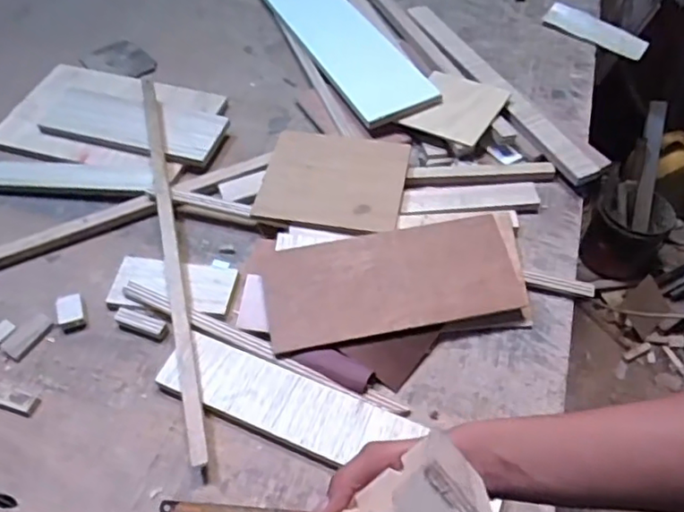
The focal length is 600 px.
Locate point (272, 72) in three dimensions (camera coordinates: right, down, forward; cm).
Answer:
(-13.0, -34.5, 112.7)

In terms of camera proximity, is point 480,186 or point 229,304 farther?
point 480,186

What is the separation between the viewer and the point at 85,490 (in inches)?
25.10

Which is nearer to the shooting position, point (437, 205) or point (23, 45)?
point (437, 205)

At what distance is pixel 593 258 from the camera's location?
1.707 meters

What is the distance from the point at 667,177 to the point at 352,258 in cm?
130.0

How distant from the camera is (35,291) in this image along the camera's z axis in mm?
806

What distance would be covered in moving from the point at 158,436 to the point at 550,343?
0.479m

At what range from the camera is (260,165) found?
93.7cm

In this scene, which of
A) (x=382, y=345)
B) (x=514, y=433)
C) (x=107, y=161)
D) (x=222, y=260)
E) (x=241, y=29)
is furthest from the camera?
(x=241, y=29)

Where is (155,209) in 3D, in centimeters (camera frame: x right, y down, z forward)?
(-27.1, -6.7, 87.1)

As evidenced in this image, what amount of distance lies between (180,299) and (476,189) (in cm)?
45.0

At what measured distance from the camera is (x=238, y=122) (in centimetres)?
102.9

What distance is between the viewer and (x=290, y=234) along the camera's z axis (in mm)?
800

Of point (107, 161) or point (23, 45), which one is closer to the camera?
point (107, 161)

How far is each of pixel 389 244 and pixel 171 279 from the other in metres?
0.286

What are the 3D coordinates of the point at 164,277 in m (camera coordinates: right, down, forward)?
(-0.236, 0.028, 0.796)

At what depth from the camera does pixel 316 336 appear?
2.371 ft

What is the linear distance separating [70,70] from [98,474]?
782 mm

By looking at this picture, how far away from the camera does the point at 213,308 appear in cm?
76.7

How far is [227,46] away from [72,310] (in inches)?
25.80

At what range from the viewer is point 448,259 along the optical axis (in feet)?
2.496

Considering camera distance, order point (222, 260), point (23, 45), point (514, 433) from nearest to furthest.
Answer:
1. point (514, 433)
2. point (222, 260)
3. point (23, 45)
